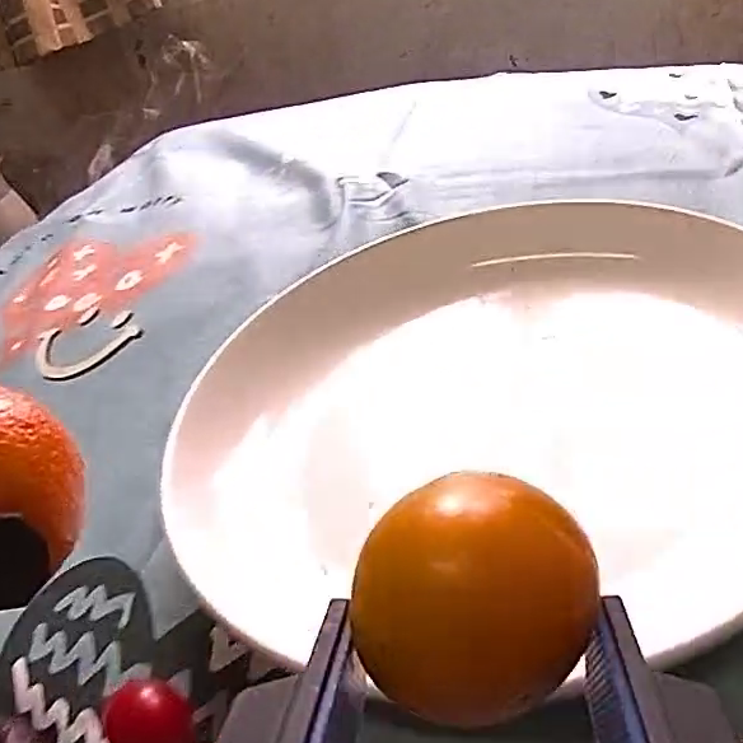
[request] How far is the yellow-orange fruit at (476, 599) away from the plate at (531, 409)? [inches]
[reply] 7.9
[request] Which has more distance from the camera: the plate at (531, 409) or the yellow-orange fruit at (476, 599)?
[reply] plate
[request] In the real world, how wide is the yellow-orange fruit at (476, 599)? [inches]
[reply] 1.4
